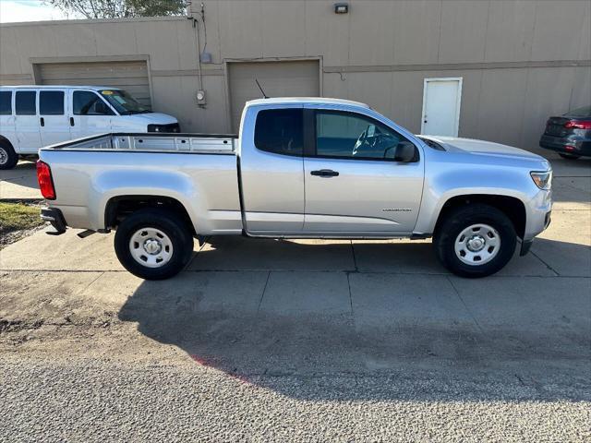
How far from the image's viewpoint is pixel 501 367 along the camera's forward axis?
325cm

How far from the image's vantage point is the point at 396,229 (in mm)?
4691

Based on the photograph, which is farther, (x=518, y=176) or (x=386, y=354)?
(x=518, y=176)

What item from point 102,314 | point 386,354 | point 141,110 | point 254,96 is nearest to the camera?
point 386,354

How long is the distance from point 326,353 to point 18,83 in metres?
14.7

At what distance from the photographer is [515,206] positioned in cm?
466

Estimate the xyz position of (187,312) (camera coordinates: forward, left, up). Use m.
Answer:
(4.15, 1.03, -0.87)

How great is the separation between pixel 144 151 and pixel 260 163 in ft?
3.95

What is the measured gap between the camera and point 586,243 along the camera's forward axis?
578 centimetres

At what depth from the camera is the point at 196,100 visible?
519 inches

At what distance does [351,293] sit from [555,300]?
2004mm

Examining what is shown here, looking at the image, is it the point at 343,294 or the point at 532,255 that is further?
the point at 532,255

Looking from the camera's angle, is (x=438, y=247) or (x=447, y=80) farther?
(x=447, y=80)

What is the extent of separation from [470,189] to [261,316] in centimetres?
246

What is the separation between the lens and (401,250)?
222 inches

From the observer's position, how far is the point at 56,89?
10.6 meters

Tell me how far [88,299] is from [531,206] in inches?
184

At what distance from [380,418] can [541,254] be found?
3.83m

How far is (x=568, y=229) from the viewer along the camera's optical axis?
635 centimetres

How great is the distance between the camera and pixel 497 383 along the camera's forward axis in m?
3.07

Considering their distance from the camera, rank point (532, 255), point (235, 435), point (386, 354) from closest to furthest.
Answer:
point (235, 435) → point (386, 354) → point (532, 255)

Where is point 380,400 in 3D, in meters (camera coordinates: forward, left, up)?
(2.91, -0.57, -1.20)

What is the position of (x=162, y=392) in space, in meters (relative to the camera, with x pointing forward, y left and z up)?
(3.02, 0.92, -1.19)
